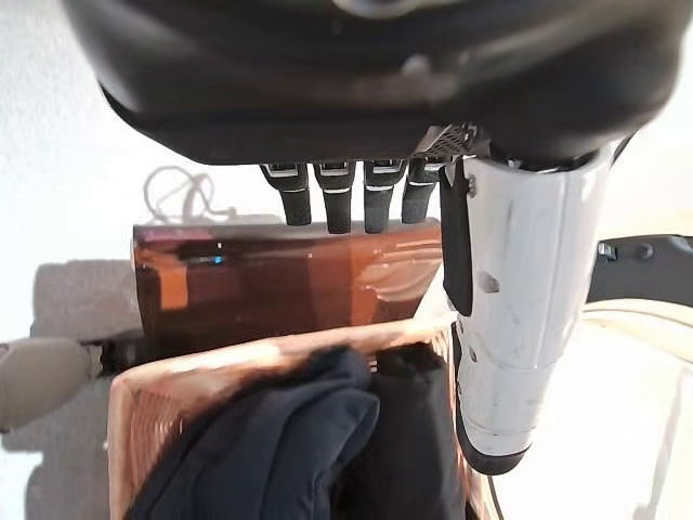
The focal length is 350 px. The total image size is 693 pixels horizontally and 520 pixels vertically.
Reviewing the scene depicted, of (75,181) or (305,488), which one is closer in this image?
(305,488)

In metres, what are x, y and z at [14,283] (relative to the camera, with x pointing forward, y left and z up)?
(0.390, 0.387, -0.030)

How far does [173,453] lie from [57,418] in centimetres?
30.8

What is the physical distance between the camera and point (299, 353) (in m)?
0.217

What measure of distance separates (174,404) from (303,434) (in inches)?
3.68

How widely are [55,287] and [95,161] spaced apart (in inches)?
6.24

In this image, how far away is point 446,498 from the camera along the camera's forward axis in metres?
0.197

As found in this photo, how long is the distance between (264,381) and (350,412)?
7.0 cm

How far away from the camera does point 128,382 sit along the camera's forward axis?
0.180 meters

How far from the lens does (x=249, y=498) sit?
17.9 centimetres

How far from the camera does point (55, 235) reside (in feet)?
1.335

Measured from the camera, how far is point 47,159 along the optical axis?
0.411 metres

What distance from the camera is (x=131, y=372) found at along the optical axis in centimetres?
18.2

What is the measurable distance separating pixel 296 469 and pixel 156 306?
142mm

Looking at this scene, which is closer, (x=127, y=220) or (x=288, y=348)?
(x=288, y=348)

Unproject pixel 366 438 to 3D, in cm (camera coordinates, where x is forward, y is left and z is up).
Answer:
(18.6, -0.6, -9.7)

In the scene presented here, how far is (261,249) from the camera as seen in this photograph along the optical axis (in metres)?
0.247

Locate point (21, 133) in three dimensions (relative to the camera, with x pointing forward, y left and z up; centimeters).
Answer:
(40.4, 39.4, 14.5)

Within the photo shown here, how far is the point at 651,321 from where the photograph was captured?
236mm

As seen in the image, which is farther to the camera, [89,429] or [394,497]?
[89,429]

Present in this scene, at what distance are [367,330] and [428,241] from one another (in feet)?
0.369

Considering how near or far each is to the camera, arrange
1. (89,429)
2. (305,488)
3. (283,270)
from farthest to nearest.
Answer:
(89,429), (283,270), (305,488)

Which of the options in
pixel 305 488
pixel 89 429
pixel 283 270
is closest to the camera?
pixel 305 488
